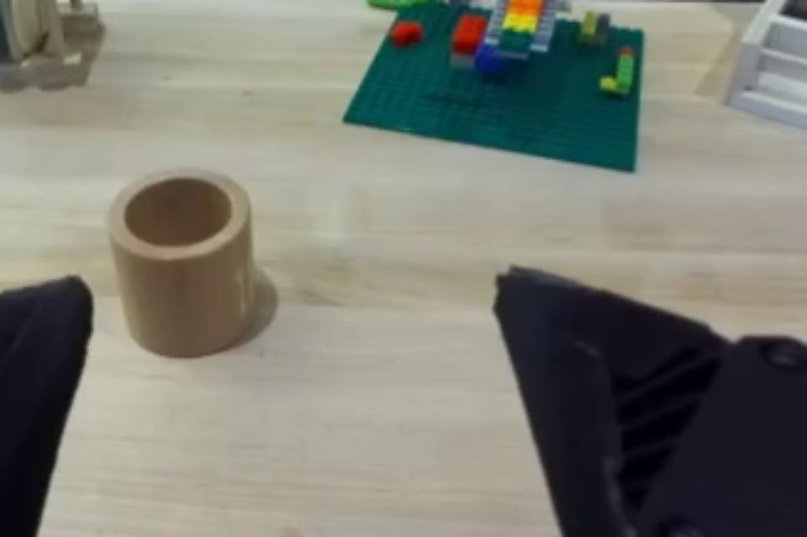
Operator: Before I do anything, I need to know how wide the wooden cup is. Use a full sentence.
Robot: A grasp on the wooden cup requires a jaw opening of about 5.3 centimeters.
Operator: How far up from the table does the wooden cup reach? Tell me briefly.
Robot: The wooden cup rises 5.8 centimeters from the table.
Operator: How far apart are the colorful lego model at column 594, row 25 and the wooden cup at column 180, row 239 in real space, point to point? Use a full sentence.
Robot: As the crow flies, the colorful lego model at column 594, row 25 to the wooden cup at column 180, row 239 is 33.1 centimeters.
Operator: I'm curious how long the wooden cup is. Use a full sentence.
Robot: The physical length of the wooden cup comes to roughly 7.8 centimeters.
